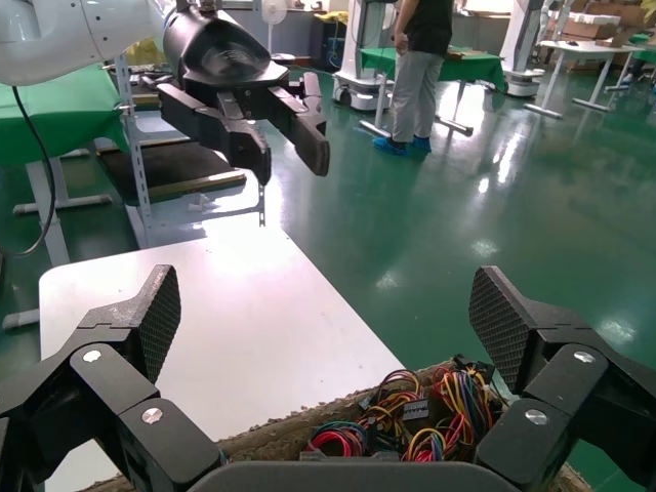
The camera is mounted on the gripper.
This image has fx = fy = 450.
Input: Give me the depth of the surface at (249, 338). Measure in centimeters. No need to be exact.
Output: 80 cm, roughly.
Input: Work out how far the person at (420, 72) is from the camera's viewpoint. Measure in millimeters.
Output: Looks like 3102 mm.
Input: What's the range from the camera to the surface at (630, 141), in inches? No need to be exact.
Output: The surface at (630, 141) sits about 151 in away.
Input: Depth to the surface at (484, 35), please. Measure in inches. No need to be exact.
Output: Estimated at 189 in.
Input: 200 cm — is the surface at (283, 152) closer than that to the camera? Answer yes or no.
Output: no
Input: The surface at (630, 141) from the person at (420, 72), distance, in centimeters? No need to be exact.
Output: Straight line: 200 cm.
